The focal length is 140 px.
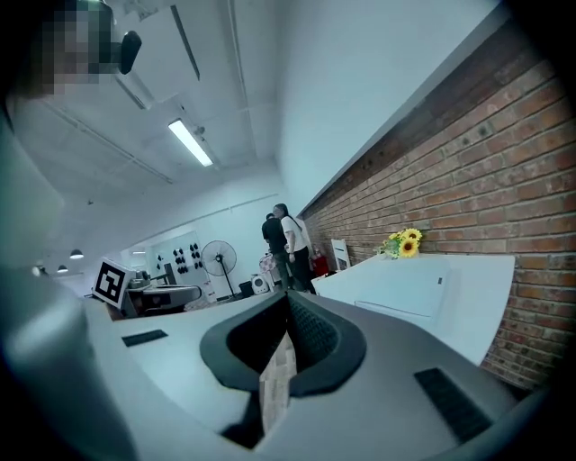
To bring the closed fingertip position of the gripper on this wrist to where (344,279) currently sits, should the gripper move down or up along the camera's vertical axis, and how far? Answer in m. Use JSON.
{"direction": "down", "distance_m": 0.241}

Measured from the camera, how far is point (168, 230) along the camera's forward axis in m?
2.991

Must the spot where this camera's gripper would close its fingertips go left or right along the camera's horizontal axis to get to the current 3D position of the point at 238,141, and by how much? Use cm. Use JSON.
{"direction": "left", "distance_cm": 105.7}

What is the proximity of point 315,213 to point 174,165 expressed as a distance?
11.229ft

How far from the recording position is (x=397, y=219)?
0.724m

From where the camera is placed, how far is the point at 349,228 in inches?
52.49

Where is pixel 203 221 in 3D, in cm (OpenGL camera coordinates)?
(-213.3, 16.9, -309.8)

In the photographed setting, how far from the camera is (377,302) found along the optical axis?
13.65 inches

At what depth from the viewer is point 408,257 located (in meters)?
0.536

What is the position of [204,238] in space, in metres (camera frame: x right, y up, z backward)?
(-2.097, -0.259, -3.083)

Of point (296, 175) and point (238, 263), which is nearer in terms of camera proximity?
point (296, 175)

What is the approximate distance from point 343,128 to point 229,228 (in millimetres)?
3079

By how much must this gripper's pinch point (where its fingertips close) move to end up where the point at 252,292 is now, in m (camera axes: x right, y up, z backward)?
(-0.841, -1.453, -2.845)

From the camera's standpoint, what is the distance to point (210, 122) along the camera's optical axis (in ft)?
5.794

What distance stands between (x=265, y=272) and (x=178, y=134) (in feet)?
9.156

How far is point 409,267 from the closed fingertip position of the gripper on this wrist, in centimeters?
61.9

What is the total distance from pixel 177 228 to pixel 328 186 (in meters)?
3.773

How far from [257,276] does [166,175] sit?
348.8 centimetres

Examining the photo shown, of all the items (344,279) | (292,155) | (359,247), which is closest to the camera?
(344,279)

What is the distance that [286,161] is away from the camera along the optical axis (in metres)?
2.347

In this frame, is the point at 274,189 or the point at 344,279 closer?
the point at 344,279

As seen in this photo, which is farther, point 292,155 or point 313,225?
point 313,225

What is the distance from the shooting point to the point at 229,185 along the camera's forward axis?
3.202 metres

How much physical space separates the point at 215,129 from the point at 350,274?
290.7 cm

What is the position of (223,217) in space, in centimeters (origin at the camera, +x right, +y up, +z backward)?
(-159.5, 25.4, -314.4)

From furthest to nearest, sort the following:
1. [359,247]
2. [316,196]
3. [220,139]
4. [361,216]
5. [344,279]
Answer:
1. [220,139]
2. [316,196]
3. [359,247]
4. [361,216]
5. [344,279]

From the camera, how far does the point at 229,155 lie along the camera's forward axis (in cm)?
283.0
